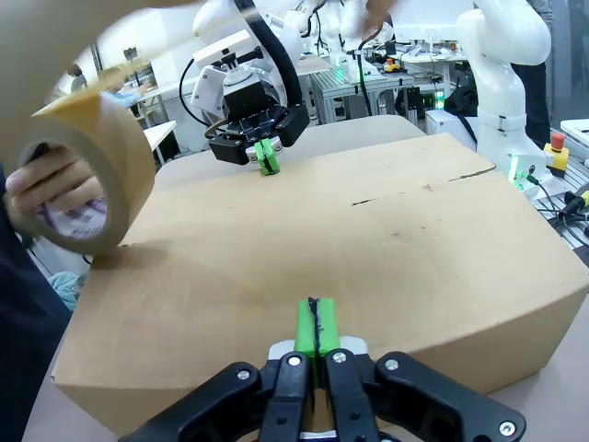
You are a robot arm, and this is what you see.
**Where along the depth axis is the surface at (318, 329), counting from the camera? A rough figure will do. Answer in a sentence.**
Relative to the camera, the surface at (318, 329) sits at a depth of 0.13 m.

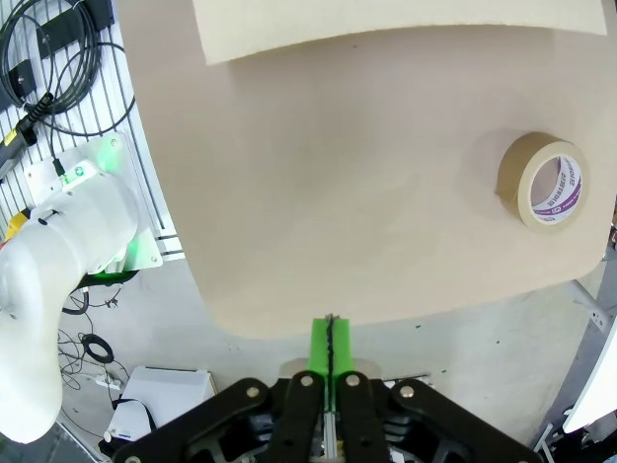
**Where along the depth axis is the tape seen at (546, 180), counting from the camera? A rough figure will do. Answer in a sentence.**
Relative to the camera, the tape seen at (546, 180) sits at a depth of 0.36 m.

